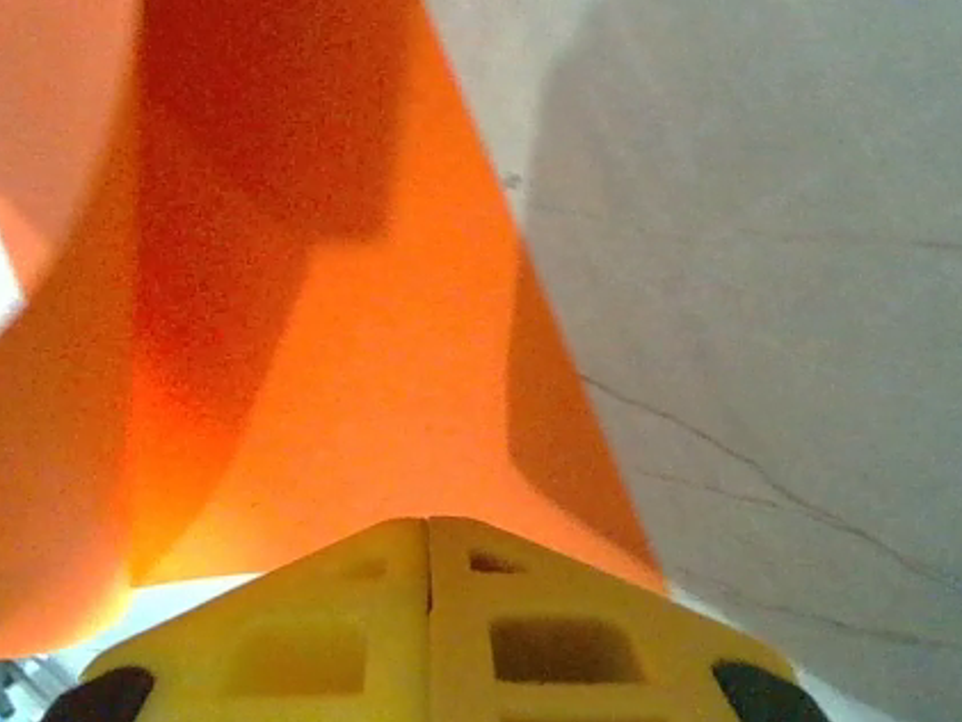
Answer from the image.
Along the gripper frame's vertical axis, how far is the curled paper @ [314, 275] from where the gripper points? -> Up: 0.021 metres.
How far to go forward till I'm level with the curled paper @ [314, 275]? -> 0.025 metres.
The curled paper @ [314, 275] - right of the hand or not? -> No.
